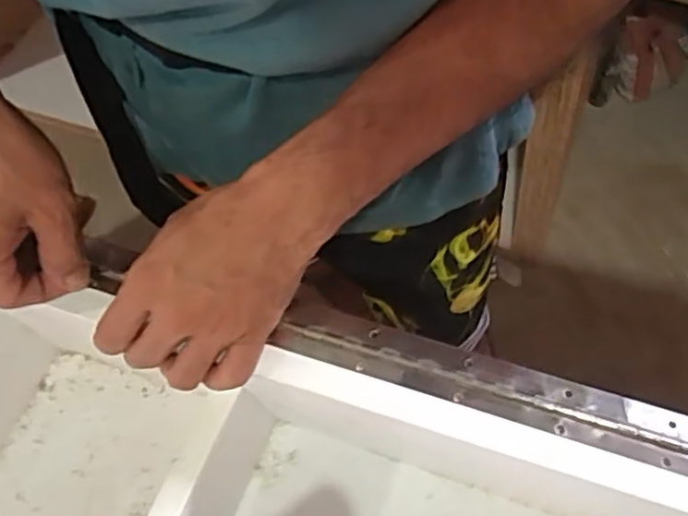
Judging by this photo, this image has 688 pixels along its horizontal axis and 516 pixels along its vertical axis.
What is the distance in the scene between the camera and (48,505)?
1.909 ft

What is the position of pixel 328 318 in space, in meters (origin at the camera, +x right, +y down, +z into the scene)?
(-0.006, 0.039, 0.447)

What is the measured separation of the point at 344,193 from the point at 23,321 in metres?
0.326

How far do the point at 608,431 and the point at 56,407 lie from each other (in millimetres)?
455

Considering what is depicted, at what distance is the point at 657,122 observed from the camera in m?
1.326

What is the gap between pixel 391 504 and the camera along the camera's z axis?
0.534 m

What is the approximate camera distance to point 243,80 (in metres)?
0.420

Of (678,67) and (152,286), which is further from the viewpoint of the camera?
(678,67)

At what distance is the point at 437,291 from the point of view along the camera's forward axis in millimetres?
587

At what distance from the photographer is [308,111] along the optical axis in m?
0.423

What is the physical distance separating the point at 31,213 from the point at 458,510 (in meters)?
0.363

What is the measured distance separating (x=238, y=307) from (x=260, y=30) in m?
0.158

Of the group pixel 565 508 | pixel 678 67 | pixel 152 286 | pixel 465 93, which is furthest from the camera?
pixel 678 67

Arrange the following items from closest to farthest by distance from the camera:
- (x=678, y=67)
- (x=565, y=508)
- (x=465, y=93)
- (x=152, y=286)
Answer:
(x=465, y=93) → (x=152, y=286) → (x=565, y=508) → (x=678, y=67)

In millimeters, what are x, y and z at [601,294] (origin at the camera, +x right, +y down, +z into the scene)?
(477, 67, 1166)

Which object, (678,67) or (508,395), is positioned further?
(678,67)

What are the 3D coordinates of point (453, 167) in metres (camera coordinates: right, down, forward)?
(0.087, -0.069, 0.499)

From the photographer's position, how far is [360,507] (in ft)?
1.756

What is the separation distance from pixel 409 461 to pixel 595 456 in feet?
0.649

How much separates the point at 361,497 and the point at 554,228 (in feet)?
2.757

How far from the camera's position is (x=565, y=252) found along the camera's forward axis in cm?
121.9

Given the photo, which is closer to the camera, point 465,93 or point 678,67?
point 465,93

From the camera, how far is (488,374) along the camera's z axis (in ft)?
1.360
